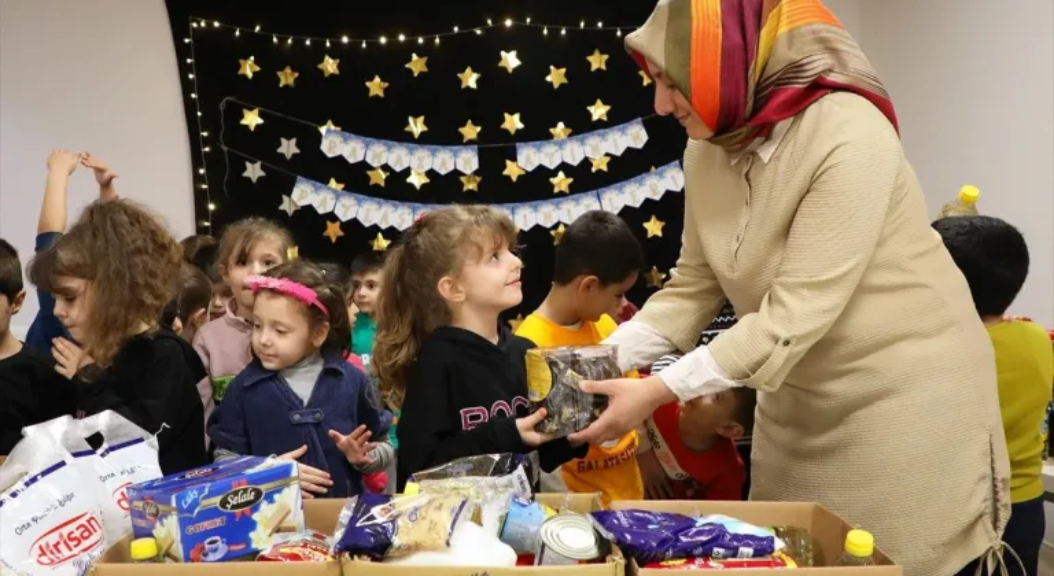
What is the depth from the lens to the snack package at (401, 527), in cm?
101.2
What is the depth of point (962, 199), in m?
2.707
